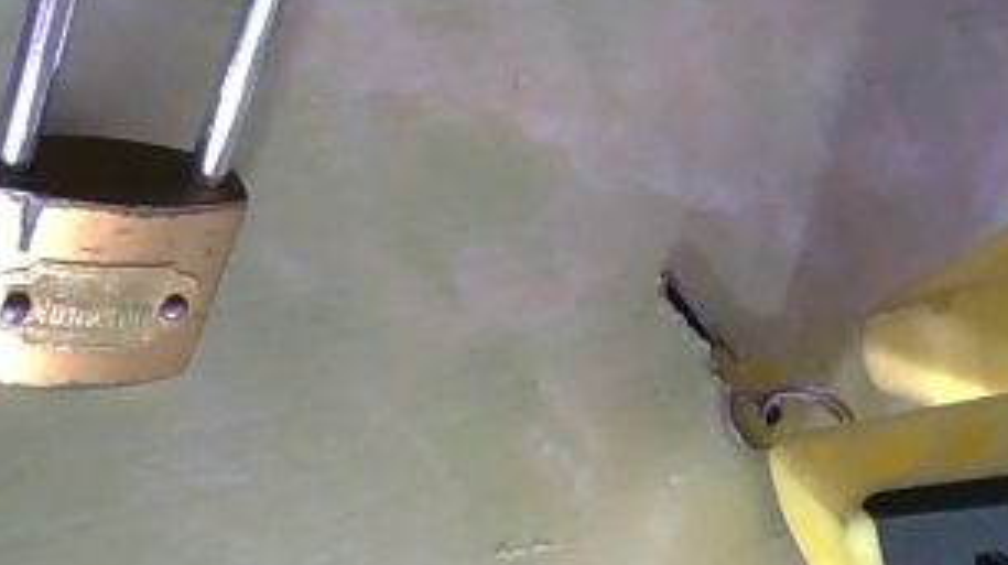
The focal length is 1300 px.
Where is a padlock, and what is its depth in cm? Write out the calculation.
Position in the image: (87, 246)
Endpoints: (26, 29), (254, 85)
Size in pixels = √((254 − 26)² + (85 − 29)²) = 235 px
Real size ≈ 2.4 cm
Distance from the camera = focal length × real size / size in pixels = 1300 × 2.4 / 235 = 13.3 cm
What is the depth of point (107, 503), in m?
0.153
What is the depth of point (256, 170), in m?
0.170
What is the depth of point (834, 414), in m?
0.221
